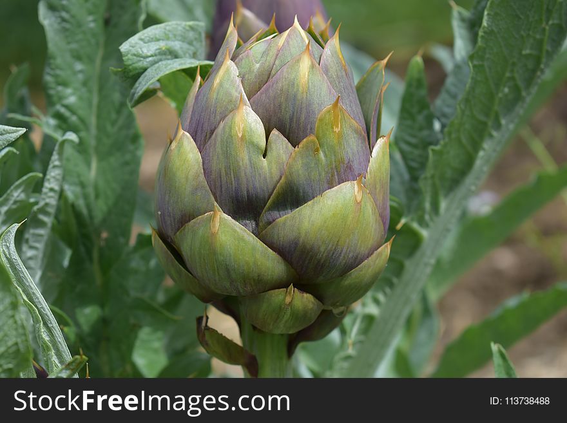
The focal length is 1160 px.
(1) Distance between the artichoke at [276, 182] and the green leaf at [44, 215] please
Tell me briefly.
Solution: Best guess: 5.3 inches.
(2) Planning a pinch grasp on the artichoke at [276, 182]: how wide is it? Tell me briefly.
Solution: 3.1 inches
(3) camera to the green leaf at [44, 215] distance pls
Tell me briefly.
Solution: Maybe 19.3 inches.
